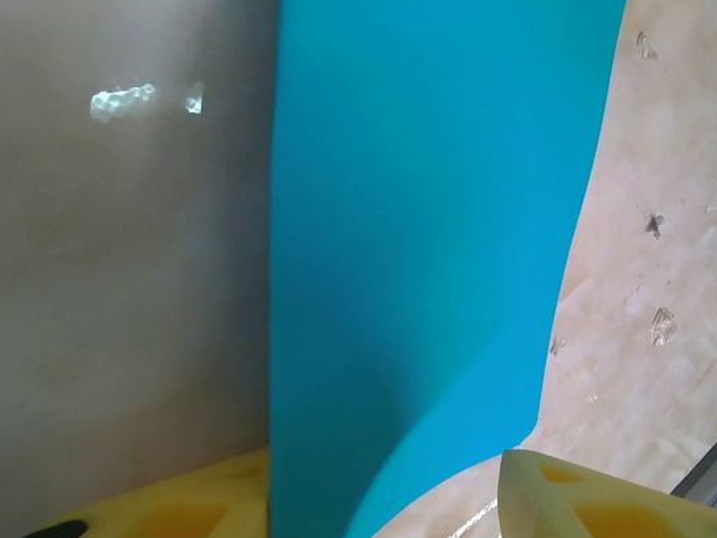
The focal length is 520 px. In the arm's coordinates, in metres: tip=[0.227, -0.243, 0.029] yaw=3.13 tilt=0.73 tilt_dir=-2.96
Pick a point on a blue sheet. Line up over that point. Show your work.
Blue sheet: at (443, 85)
Going straight down, the gripper lands at: (368, 445)
Gap right in the image ~ 0.019 m
Gap up in the image ~ 0.066 m
Image right, in the arm's axes = (cos(yaw), sin(yaw)) = (cos(3.13), sin(3.13)) = (-1.000, 0.012)
Image up, in the arm's axes = (-sin(yaw), cos(yaw)) = (-0.012, -1.000)
Move = gap right * image right + gap up * image up = 0.019 * (-1.000, 0.012) + 0.066 * (-0.012, -1.000) = (-0.020, -0.066) m
New position = tip + move = (0.227, -0.243) + (-0.020, -0.066) = (0.207, -0.309) m
Length of the move = sqrt((-0.020)**2 + (-0.066)**2) = 0.069 m
Lined up before moving (within 0.02 m)? 0.069 >= 0.02, so no
